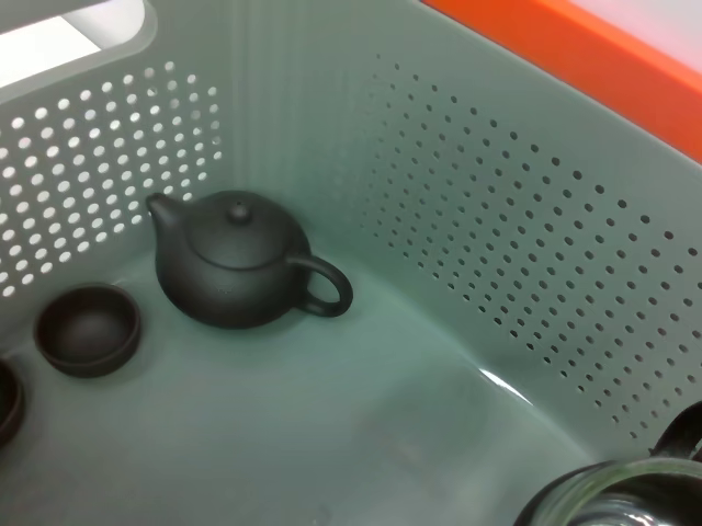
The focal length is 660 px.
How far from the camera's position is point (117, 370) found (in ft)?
1.108

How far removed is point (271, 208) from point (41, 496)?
17.1cm

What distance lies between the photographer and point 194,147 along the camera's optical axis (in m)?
0.350

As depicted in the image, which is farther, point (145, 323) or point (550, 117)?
point (145, 323)

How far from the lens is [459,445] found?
1.108 ft

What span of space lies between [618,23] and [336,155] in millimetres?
154

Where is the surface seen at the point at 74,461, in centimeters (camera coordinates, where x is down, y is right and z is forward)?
(9.0, -13.0, 30.8)

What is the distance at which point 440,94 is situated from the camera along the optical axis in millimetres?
287

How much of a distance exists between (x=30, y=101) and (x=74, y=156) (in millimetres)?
35

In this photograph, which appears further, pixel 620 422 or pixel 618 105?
pixel 620 422

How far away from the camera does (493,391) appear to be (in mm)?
359

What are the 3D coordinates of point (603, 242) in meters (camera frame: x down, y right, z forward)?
(-0.009, 0.101, 0.275)

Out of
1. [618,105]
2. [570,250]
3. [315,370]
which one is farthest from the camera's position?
[315,370]

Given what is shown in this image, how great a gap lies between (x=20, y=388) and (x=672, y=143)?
0.298 metres

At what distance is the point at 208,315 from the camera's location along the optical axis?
34.0 cm

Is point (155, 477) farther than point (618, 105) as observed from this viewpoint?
Yes

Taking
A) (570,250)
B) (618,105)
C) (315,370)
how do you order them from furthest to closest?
(315,370) → (570,250) → (618,105)

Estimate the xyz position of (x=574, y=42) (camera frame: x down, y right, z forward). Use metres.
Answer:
(-0.079, 0.077, 0.238)

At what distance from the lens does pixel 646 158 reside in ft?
0.801

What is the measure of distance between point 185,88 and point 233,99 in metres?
0.028

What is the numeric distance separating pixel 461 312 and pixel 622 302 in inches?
3.68

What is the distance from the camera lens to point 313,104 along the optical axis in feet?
1.098

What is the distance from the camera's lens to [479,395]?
35.7cm
